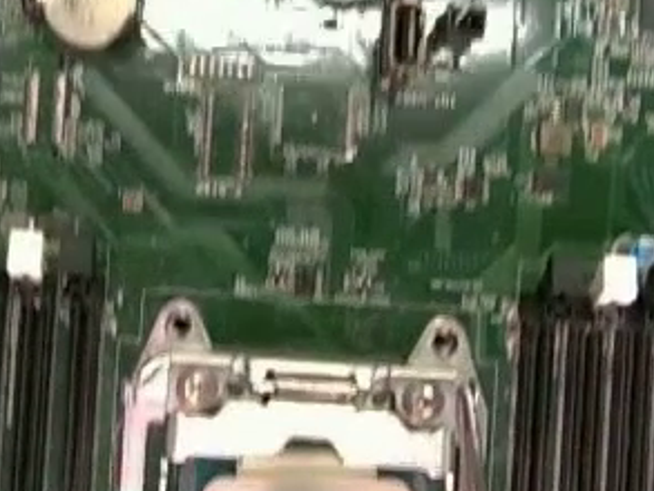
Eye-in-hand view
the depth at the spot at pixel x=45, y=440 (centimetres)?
17.7 cm
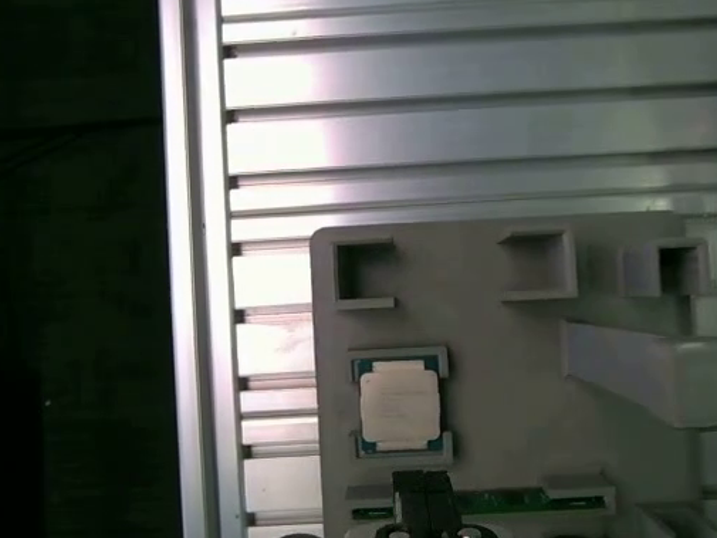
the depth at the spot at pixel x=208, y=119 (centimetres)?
34.3 cm
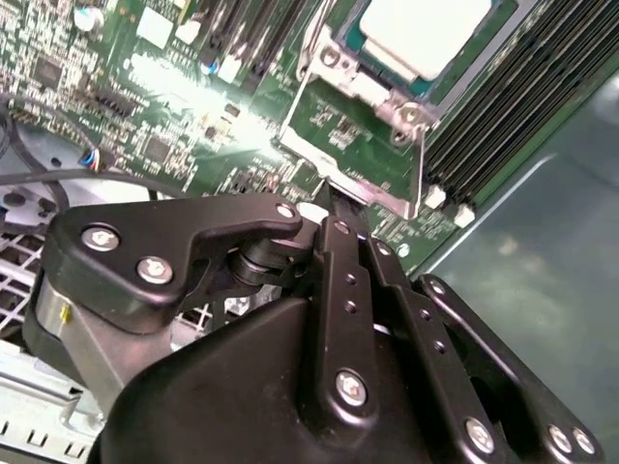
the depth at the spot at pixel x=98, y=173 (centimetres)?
19.4 cm
